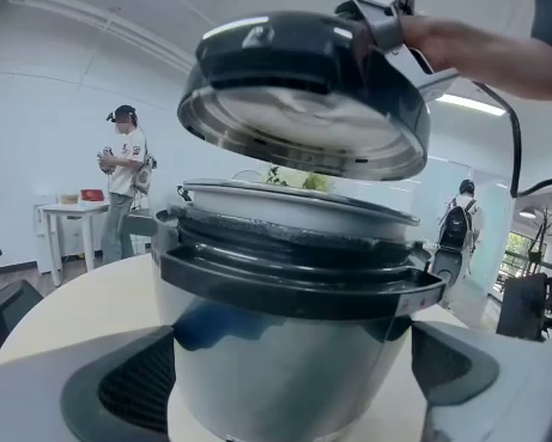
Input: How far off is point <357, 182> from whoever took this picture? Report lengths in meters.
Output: Estimated at 3.427 meters.
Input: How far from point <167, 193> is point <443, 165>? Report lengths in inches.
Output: Somewhere around 193.2 inches.
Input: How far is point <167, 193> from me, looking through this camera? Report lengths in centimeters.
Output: About 278.4 centimeters.
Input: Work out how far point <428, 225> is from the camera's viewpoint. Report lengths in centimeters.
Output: 269.7 centimeters, roughly.
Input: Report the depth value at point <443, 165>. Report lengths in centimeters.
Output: Depth: 249.5 centimeters.
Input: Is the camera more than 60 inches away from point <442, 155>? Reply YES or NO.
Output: YES
